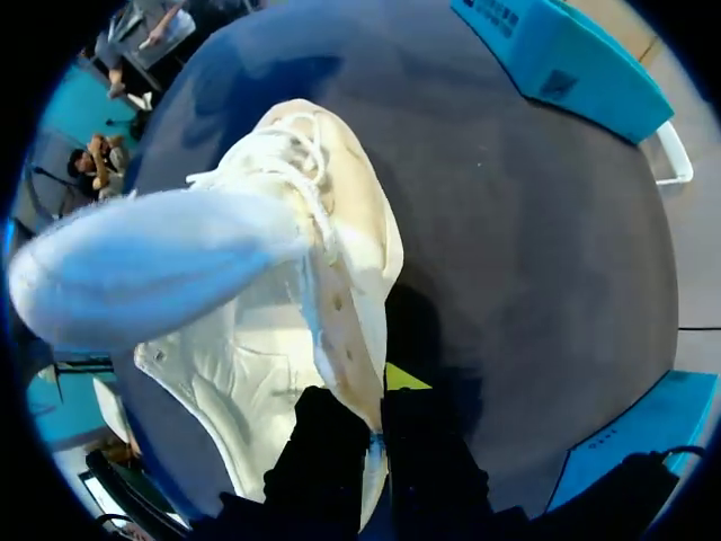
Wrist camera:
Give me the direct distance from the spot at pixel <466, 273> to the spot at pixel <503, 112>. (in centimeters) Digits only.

18.7

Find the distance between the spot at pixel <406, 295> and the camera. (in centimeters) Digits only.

16.7

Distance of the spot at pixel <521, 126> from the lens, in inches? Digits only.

7.0

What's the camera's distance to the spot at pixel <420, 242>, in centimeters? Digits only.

17.0

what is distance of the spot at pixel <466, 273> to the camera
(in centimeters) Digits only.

16.6

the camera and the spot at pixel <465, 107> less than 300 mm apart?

Yes.

